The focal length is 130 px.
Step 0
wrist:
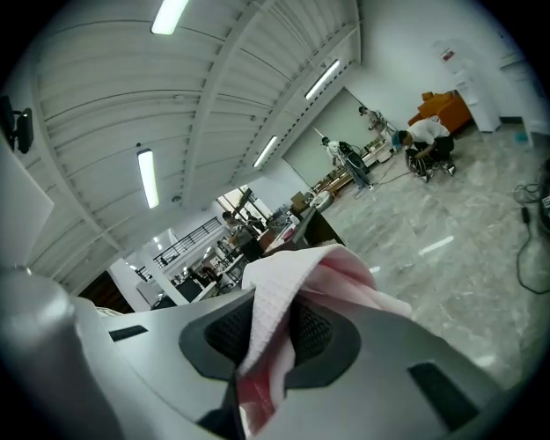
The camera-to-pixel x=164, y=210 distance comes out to 2.63 m.
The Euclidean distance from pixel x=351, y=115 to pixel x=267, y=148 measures 2.76 m.
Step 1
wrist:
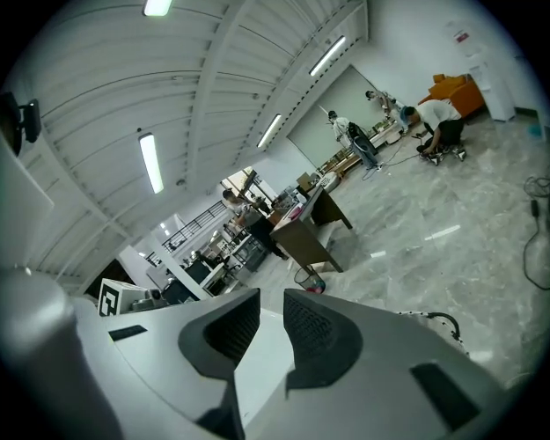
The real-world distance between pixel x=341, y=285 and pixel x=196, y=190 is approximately 3.81 m.
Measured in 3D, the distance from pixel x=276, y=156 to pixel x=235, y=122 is 2.38 m.
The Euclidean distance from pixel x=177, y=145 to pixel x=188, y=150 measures 0.28 m.
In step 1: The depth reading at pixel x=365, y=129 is 3.25 m.
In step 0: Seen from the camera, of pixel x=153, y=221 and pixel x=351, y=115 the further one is pixel x=351, y=115.
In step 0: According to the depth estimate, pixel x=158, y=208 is 2.43 m from the camera.
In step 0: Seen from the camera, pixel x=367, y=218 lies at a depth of 1.83 m.
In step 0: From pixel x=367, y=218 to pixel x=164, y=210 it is 4.20 m.
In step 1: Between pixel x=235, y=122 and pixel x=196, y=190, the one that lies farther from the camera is pixel x=196, y=190.
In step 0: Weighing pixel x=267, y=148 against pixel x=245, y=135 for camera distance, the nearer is pixel x=245, y=135.
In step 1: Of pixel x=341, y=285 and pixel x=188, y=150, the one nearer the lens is pixel x=341, y=285.
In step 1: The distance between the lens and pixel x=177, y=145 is 1.83 m.
